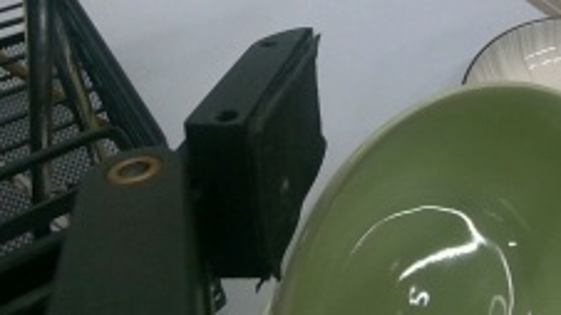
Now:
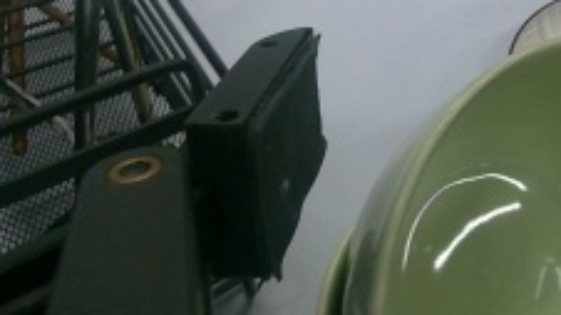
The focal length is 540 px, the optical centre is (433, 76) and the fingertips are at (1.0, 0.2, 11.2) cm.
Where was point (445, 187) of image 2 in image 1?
[384, 223]
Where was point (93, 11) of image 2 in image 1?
[45, 72]
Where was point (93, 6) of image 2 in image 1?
[45, 67]
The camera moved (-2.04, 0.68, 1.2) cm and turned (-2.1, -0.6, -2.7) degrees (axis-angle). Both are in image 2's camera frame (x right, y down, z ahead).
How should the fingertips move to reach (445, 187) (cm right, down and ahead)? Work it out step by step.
Same point in image 1: (384, 223)
Lens distortion: small
Without the rotation = (384, 223) rotated by (2.1, 0.6, 2.7) degrees = (384, 200)
Disparity in x = 384 − 445 = -61 px
Pixels from centre = 384 − 433 = -49 px
Depth = (focal length × move right − pixels from centre × move ahead) ÷ disparity = (540 × (-2.04) − (-49) × 1.2) ÷ (-61) = (-1101.6 − (-58.8)) ÷ (-61) = -1042.8 ÷ (-61) = 17.1 cm
Right of the camera = (x − centre x) × depth ÷ focal length = (445 − 433) × 17.1 ÷ 540 = 0.4 cm
Down from the camera = (y − centre y) × depth ÷ focal length = (187 − 76) × 17.1 ÷ 540 = 3.5 cm
Offset = (right, down, depth) − fingertips = (0.4, 3.5, 17.1) − (1.0, 0.2, 11.2) = (-0.6, 3.3, 5.9) cm
If I closed now, would that point be between the fingertips? no
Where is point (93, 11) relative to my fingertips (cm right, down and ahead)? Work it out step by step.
Same point in image 1: (45, 72)
Lens distortion: small
Without the rotation = (45, 72) rotated by (2.1, 0.6, 2.7) degrees = (54, 34)
Disparity in x = 54 − 93 = -39 px
Pixels from centre = 54 − 433 = -379 px
Depth = (focal length × move right − pixels from centre × move ahead) ÷ disparity = (540 × (-2.04) − (-379) × 1.2) ÷ (-39) = (-1101.6 − (-454.8)) ÷ (-39) = -646.8 ÷ (-39) = 16.6 cm
Right of the camera = (x − centre x) × depth ÷ focal length = (93 − 433) × 16.6 ÷ 540 = -10.5 cm
Down from the camera = (y − centre y) × depth ÷ focal length = (11 − 76) × 16.6 ÷ 540 = -2.0 cm
Offset = (right, down, depth) − fingertips = (-10.5, -2.0, 16.6) − (1.0, 0.2, 11.2) = (-11.5, -2.2, 5.4) cm
If I closed now, would that point be between the fingertips? no
